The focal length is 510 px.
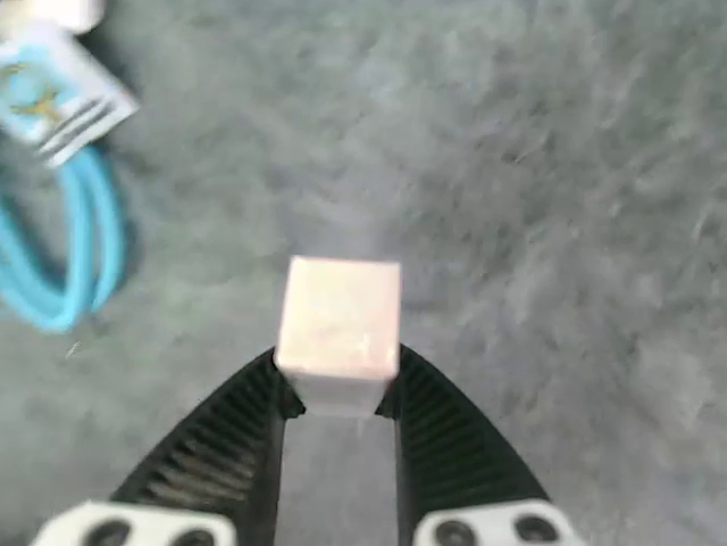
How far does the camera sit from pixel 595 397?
0.587 ft

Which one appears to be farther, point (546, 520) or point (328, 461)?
point (328, 461)

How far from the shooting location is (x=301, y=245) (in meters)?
0.158

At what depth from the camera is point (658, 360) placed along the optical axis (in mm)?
173

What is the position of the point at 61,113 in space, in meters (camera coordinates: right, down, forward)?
(-0.083, -0.043, 0.137)

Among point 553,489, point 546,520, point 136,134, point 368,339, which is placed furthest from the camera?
point 553,489

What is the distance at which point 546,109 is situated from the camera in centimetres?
14.3

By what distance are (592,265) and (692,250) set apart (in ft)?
0.099

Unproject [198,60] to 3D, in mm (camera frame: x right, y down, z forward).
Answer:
(-47, -57, 138)

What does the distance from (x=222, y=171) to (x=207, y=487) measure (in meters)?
0.095

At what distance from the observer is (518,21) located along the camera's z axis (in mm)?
134

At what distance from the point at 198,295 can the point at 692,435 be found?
7.08 inches

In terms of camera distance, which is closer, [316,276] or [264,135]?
[316,276]

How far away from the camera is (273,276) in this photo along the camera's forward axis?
0.162 m

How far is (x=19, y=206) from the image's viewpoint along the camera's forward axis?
0.154 meters

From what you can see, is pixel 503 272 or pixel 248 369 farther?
pixel 503 272

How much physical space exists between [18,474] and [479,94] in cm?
21.4

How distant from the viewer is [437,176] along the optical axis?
0.494ft

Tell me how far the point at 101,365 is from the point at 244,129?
96 millimetres

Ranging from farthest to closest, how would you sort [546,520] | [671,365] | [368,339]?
[671,365], [368,339], [546,520]

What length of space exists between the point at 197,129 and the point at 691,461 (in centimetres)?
20.5

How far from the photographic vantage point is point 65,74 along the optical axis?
0.436ft

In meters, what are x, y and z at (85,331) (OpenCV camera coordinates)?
(-0.096, 0.019, 0.170)
